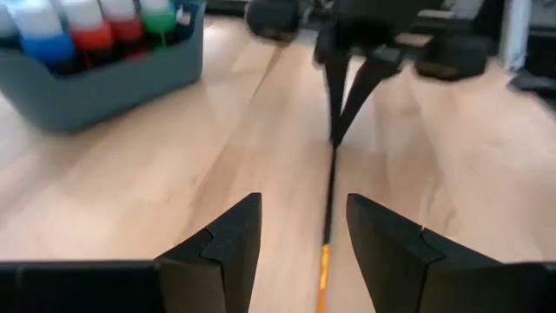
additional distance the spot at x=324, y=235 beyond the spot at x=142, y=264 (metres)	0.150
farther item, the spot at x=30, y=79 vs the spot at x=130, y=256	spot at x=30, y=79
the spot at x=367, y=204 range from camera (metres)	0.091
the spot at x=336, y=92 depth (metres)	0.237
